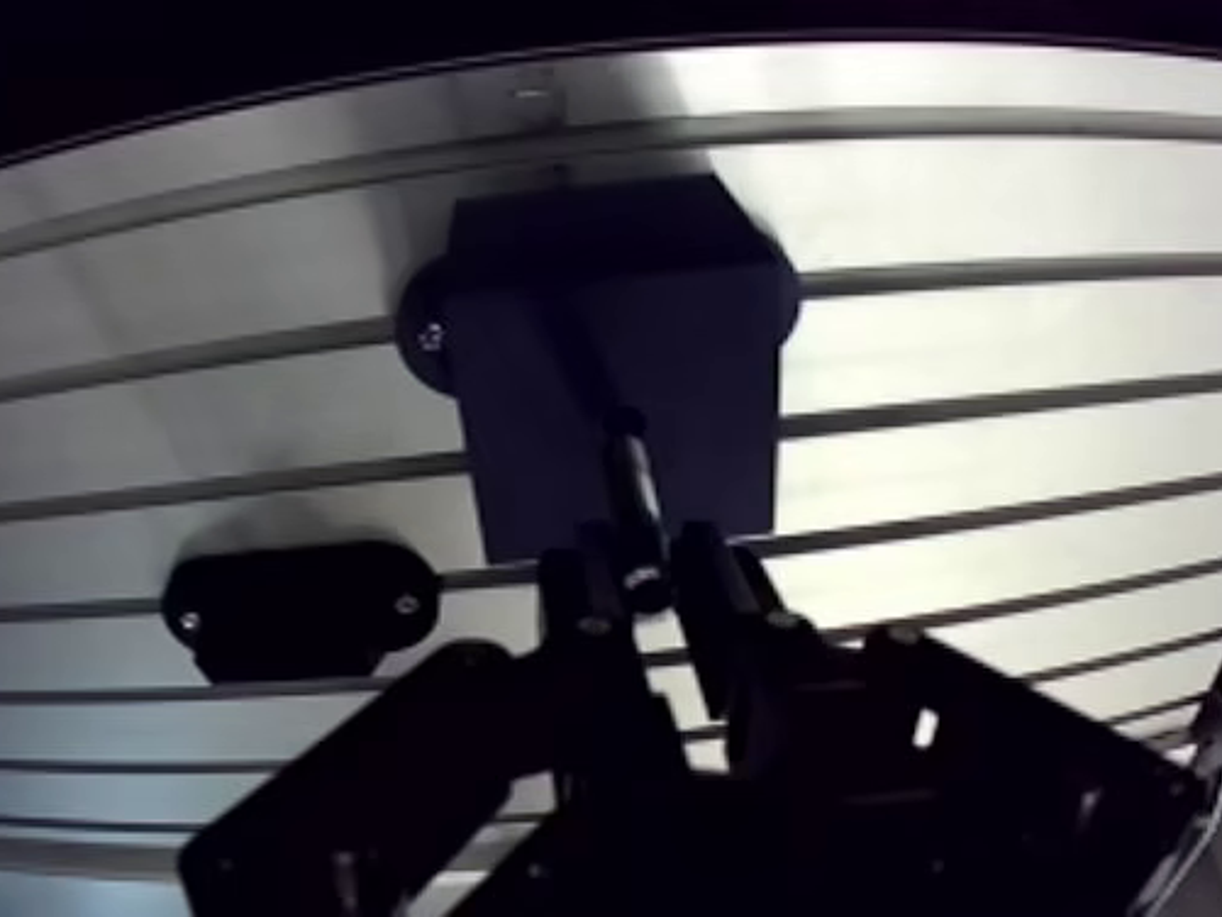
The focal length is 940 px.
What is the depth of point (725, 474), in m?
0.220
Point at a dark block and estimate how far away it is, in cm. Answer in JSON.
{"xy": [611, 318], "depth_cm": 19.8}
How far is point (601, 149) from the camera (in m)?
0.247
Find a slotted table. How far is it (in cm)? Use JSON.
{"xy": [1062, 342], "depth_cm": 27.2}
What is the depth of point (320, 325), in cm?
27.6
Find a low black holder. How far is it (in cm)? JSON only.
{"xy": [298, 610], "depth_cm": 32.2}
